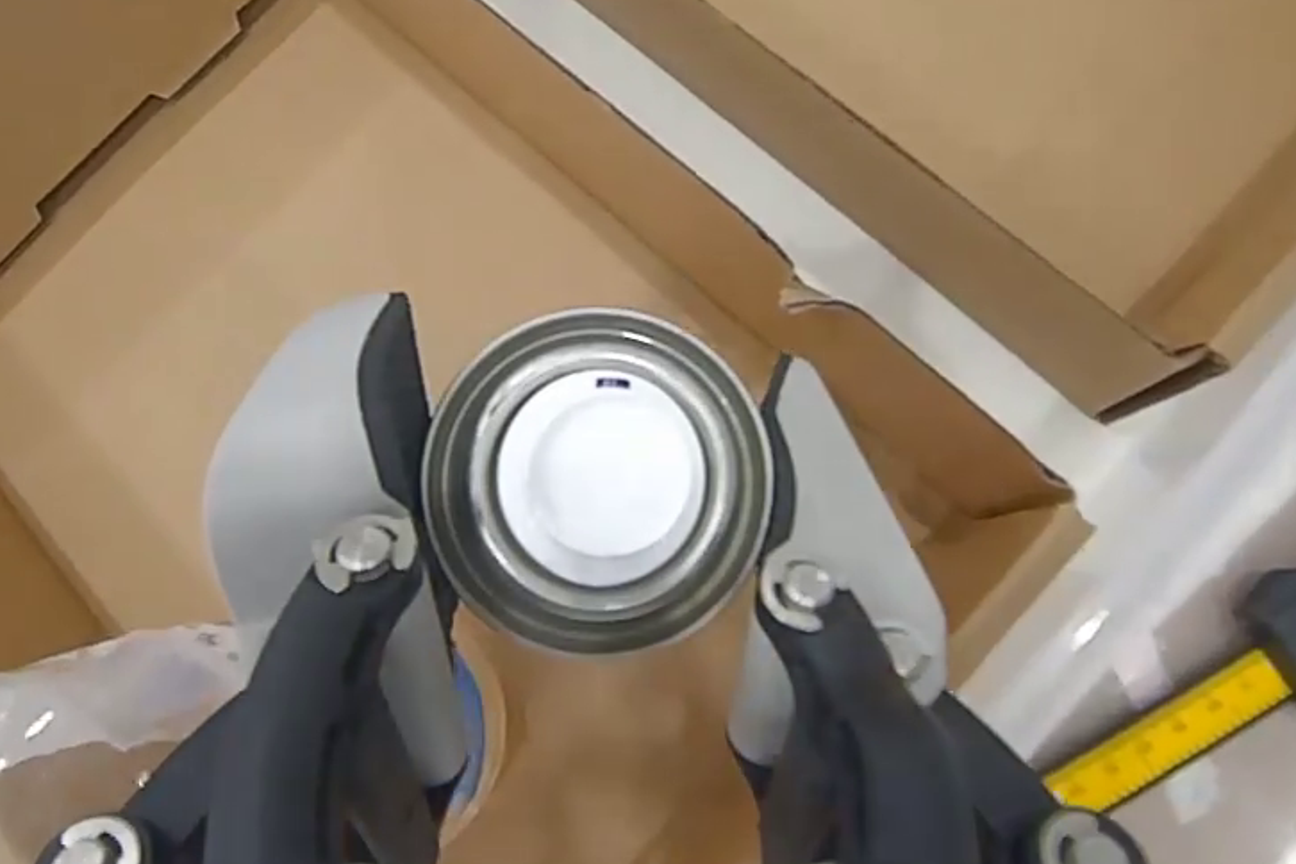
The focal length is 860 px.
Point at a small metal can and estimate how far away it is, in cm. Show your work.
Pixel: (598, 457)
Edge pixels: (423, 467), (770, 496)
Apparent size = sqrt((770 - 423)^2 + (496 - 467)^2) = 348 px
True size ≈ 4.5 cm
Distance = focal length * true size / apparent size = 860 * 4.5 / 348 = 11.1 cm
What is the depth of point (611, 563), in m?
0.108
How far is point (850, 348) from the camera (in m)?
0.200
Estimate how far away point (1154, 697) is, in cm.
21.4
